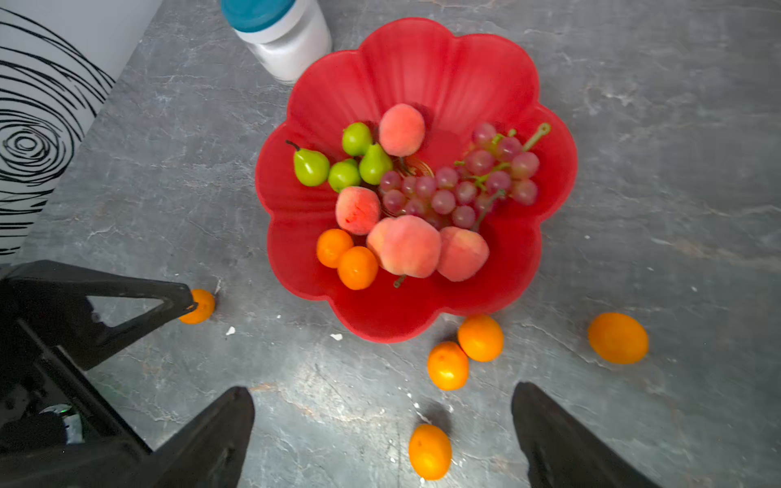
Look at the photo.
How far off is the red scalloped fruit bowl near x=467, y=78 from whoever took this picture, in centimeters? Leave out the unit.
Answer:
24.0
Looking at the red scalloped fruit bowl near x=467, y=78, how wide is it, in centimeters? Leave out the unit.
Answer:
23.2
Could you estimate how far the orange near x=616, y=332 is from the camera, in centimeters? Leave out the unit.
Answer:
18.5
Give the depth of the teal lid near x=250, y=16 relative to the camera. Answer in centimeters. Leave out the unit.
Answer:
24.6
